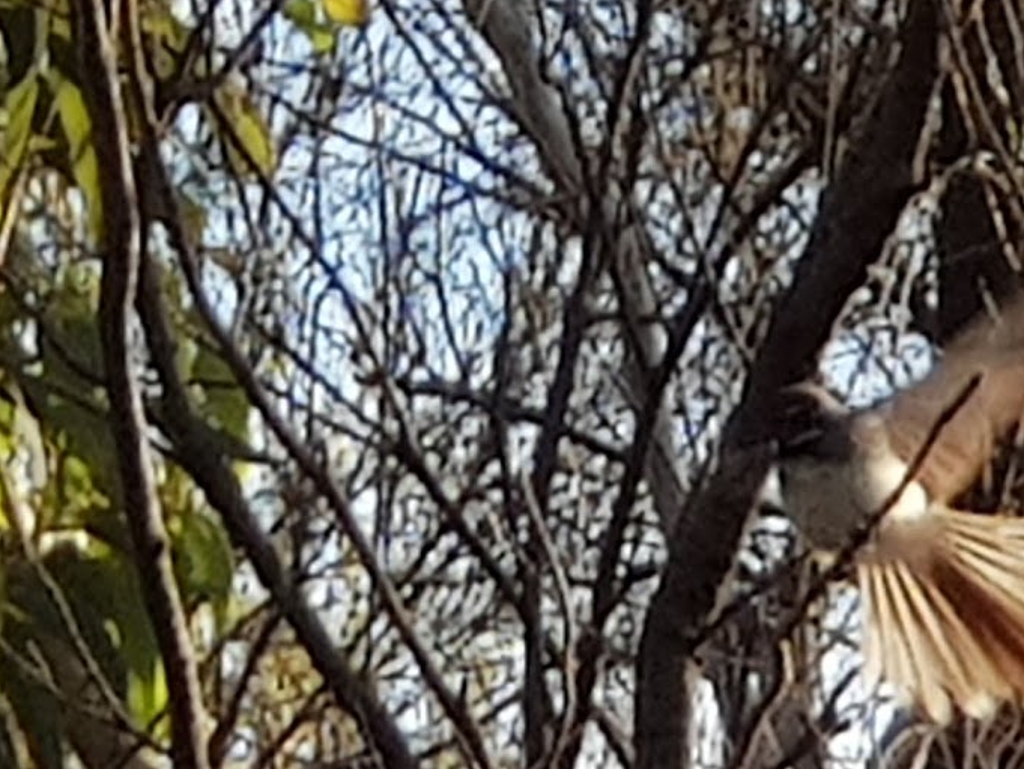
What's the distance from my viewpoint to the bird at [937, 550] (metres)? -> 1.87 m
